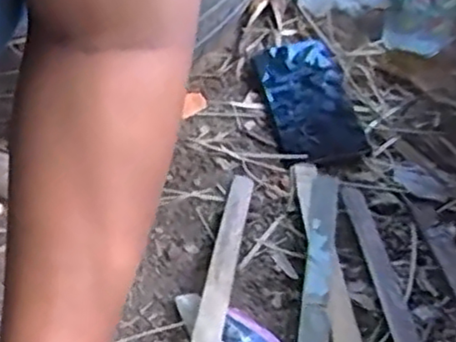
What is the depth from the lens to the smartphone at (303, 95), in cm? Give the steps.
Opposite edges: (292, 43), (329, 165)
Actual span parallel to the image plane: about 12.1 cm
Apparent span = sqrt((329 - 292)^2 + (165 - 43)^2) = 127 px
Focal length: about 660 px
Depth = focal length * actual span / apparent span = 660 * 12.1 / 127 = 62.9 cm
